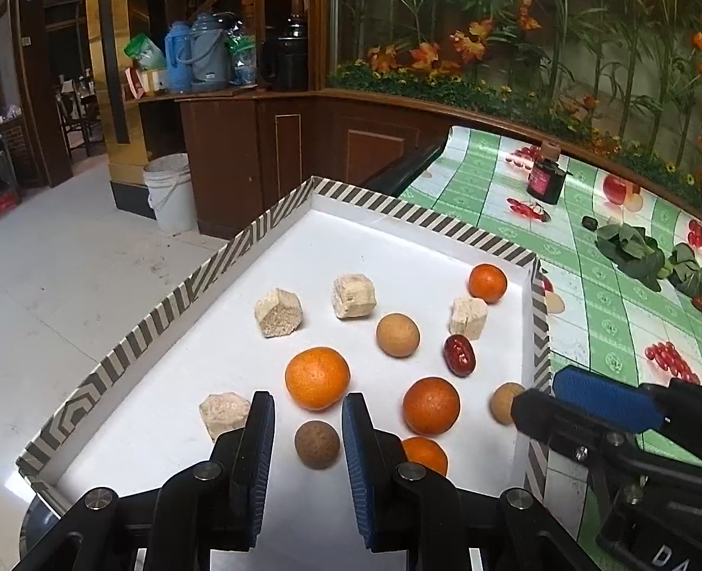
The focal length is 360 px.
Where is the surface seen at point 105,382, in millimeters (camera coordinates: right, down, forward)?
(-125, 48, 148)

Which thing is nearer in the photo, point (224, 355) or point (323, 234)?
point (224, 355)

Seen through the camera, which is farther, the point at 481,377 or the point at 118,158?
the point at 118,158

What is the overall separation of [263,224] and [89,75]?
456.0 cm

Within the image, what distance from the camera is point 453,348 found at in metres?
0.218

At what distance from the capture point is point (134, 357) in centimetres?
16.8

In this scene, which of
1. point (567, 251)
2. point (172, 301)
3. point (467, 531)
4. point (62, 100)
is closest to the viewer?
point (467, 531)

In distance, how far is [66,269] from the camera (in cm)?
146.5

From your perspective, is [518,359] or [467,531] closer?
[467,531]

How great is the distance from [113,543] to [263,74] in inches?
60.92

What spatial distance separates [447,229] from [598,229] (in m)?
0.329

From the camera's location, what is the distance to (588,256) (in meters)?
0.387

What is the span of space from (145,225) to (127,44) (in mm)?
1068

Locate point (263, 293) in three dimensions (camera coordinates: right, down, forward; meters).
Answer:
(-0.063, 0.006, 0.252)

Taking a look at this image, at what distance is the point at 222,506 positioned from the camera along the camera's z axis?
0.214 feet

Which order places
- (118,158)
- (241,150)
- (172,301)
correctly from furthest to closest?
(118,158) > (241,150) > (172,301)

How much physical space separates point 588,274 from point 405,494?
39.3cm

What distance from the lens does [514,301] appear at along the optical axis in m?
0.291

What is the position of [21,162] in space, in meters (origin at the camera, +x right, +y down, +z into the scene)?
(-3.108, -1.326, 2.227)

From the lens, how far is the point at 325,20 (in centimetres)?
112.1

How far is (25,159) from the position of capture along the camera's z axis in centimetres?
222.2

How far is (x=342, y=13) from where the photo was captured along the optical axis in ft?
3.734

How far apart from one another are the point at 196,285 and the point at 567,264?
380mm
